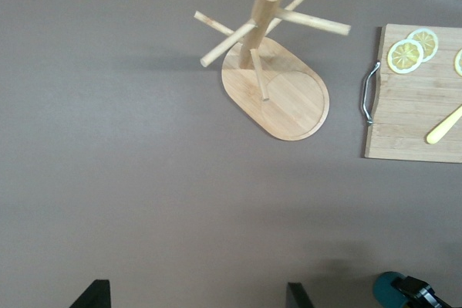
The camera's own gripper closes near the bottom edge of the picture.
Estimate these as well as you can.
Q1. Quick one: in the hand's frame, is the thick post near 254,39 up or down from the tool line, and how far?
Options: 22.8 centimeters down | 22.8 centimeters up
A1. 22.8 centimeters up

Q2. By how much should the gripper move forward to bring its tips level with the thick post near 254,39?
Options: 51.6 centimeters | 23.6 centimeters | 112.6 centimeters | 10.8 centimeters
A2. 23.6 centimeters

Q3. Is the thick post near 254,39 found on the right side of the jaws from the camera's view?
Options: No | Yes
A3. Yes

